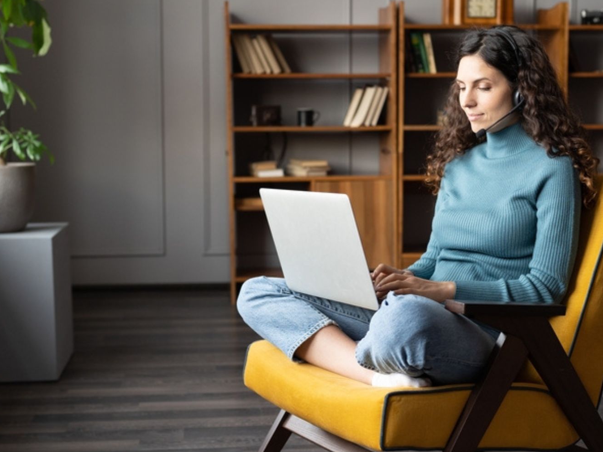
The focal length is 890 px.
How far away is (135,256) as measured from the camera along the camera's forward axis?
520cm

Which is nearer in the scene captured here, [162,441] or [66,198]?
[162,441]

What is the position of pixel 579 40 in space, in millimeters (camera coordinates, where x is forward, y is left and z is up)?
(5225, -1612, 1076)

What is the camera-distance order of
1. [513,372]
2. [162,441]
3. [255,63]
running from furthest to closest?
[255,63], [162,441], [513,372]

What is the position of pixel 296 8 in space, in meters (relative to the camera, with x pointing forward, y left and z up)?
(5.10, 0.03, 1.24)

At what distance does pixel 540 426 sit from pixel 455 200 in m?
0.61

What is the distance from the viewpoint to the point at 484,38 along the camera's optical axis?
2103 millimetres

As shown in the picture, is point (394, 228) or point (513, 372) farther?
point (394, 228)

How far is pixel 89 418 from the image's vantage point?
2.85 m

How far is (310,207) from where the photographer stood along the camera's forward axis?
1856mm

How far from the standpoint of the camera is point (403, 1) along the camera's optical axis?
507cm

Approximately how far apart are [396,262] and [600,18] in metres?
1.76

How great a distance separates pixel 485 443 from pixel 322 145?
356cm

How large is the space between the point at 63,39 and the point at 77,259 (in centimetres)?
125

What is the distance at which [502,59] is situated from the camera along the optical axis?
2.08 metres

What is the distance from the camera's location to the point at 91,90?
5.05 m

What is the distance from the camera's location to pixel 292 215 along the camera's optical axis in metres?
1.93

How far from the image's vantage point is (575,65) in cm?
499

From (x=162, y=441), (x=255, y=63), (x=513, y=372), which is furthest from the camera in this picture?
(x=255, y=63)

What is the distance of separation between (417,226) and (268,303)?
3.36 metres

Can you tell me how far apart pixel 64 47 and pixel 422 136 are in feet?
6.93

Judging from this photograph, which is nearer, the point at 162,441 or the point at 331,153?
the point at 162,441

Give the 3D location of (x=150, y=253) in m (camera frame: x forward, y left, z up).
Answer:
(5.21, 0.88, -0.16)
